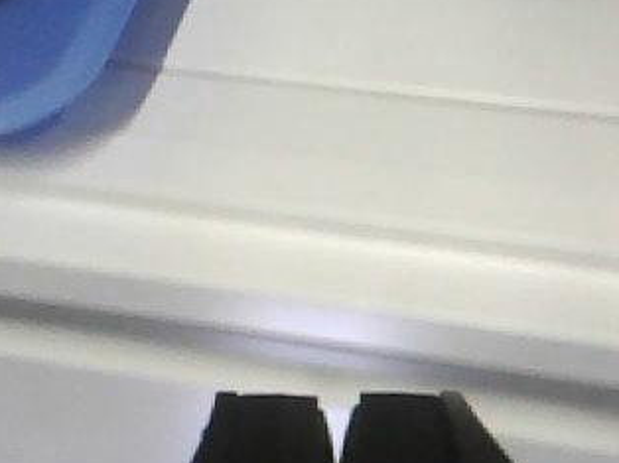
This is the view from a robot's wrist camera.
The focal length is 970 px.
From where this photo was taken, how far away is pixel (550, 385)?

~30.4 cm.

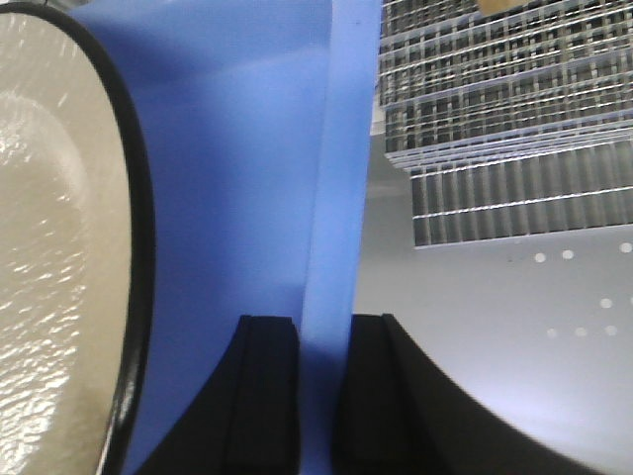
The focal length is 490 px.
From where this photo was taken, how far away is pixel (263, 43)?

~18.2 cm.

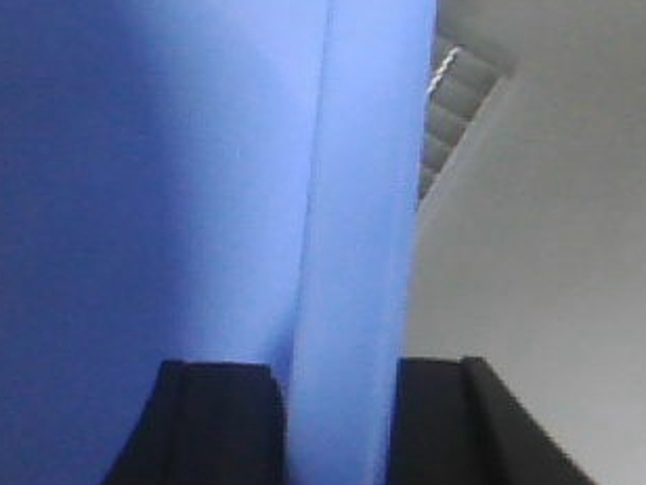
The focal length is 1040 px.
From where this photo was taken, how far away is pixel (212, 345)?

~17.4 cm.

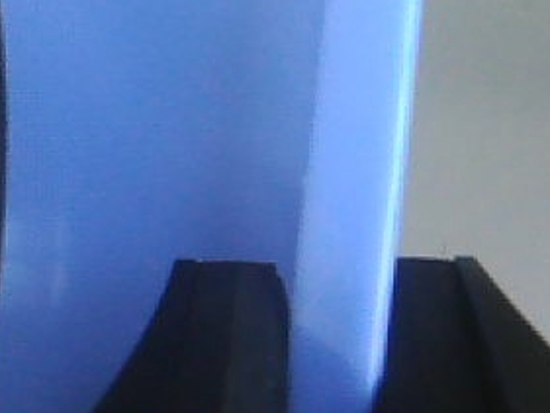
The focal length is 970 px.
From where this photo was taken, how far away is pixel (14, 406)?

~17.9 cm.

